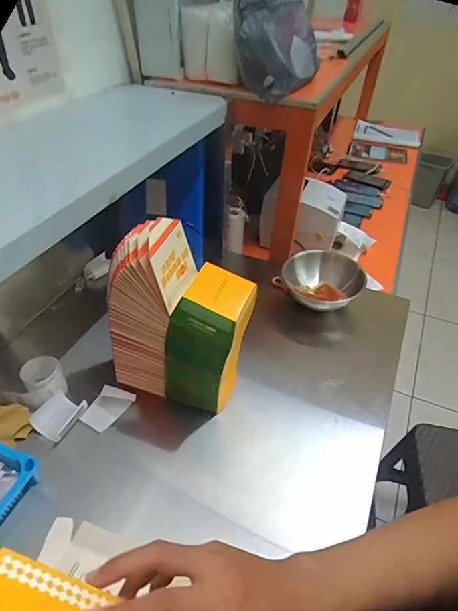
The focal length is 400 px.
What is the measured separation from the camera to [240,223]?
1.114 metres

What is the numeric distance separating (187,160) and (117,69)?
0.865 feet

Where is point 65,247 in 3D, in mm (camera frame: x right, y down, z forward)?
(-448, -159, 1093)

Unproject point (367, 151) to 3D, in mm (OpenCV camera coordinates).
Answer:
(592, -659, 1775)

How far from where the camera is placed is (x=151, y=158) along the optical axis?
964 mm

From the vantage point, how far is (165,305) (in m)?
0.620

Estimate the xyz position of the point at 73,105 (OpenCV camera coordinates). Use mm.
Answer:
(-335, -430, 869)

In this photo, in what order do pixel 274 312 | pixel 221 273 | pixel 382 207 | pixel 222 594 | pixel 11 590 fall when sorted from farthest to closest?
1. pixel 382 207
2. pixel 274 312
3. pixel 221 273
4. pixel 222 594
5. pixel 11 590

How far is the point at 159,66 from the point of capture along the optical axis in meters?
0.949

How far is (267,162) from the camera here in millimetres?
1389

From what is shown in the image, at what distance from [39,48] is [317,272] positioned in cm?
75.5

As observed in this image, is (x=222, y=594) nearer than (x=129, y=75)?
Yes

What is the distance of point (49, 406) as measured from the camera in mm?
730

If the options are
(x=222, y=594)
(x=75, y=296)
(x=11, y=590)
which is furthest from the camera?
(x=75, y=296)

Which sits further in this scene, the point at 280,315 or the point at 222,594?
the point at 280,315

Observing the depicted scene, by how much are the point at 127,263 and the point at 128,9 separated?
652 mm

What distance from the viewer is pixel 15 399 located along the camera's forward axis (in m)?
0.729

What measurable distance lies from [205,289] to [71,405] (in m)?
0.351

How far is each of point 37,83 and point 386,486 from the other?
152.6 centimetres

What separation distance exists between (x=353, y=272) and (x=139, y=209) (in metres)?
0.558

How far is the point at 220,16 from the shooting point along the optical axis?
849mm

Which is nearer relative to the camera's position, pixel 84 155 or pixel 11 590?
pixel 11 590

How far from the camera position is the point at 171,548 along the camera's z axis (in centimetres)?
29.1
